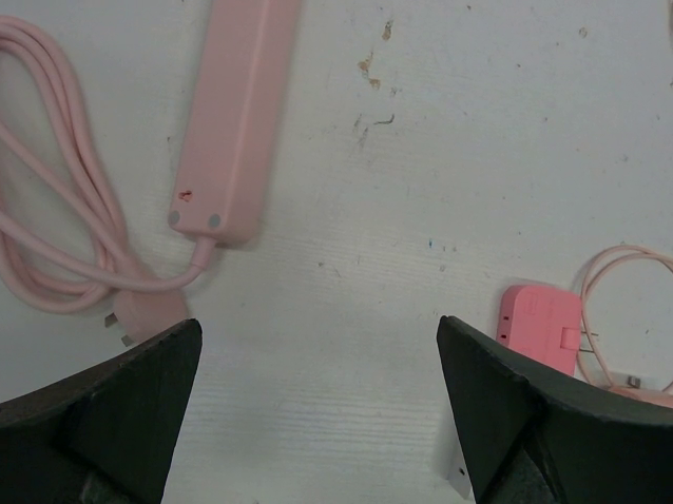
**Question:** what depth is the spot at (x=296, y=239) at
**Answer:** around 26.8 centimetres

**Question:** Which is further off, the spot at (x=441, y=64) or the spot at (x=174, y=374)?
**Answer:** the spot at (x=441, y=64)

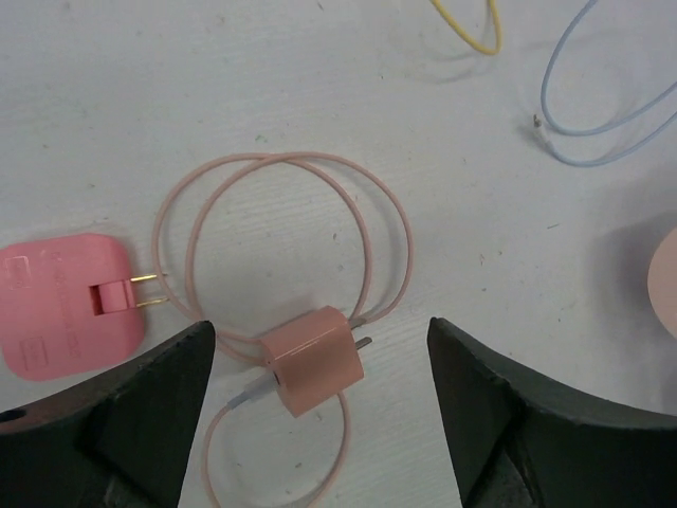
**Question:** what depth is the spot at (x=292, y=324) at
**Answer:** around 21.5 centimetres

**Question:** Which is further off, the spot at (x=527, y=410) or the spot at (x=58, y=382)?
**Answer:** the spot at (x=58, y=382)

